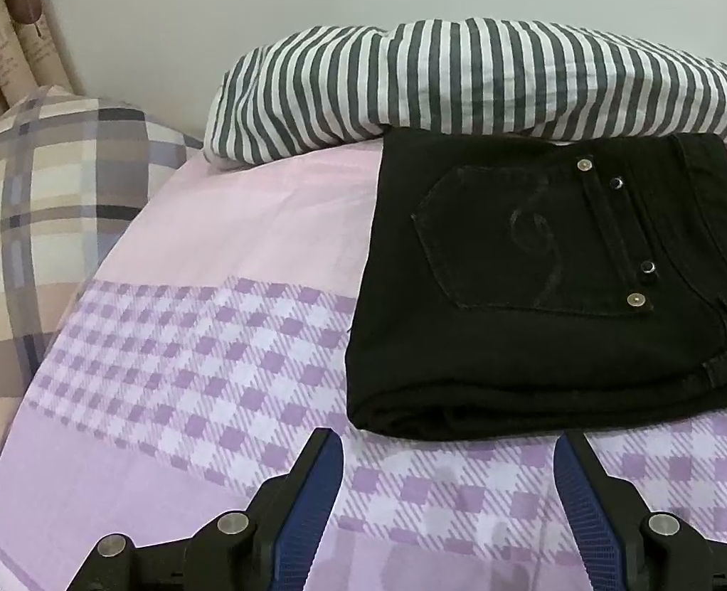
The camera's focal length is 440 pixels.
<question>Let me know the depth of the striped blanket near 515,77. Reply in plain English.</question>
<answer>The camera sees the striped blanket near 515,77 at a depth of 315 mm.</answer>
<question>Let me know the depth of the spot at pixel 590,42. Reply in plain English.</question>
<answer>The camera sees the spot at pixel 590,42 at a depth of 302 mm.</answer>
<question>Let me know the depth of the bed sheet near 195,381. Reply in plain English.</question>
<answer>The camera sees the bed sheet near 195,381 at a depth of 250 mm.</answer>
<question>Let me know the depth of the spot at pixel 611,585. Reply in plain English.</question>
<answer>The camera sees the spot at pixel 611,585 at a depth of 57 mm.</answer>
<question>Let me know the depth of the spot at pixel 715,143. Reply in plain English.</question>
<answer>The camera sees the spot at pixel 715,143 at a depth of 204 mm.</answer>
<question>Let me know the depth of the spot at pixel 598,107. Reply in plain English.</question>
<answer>The camera sees the spot at pixel 598,107 at a depth of 315 mm.</answer>
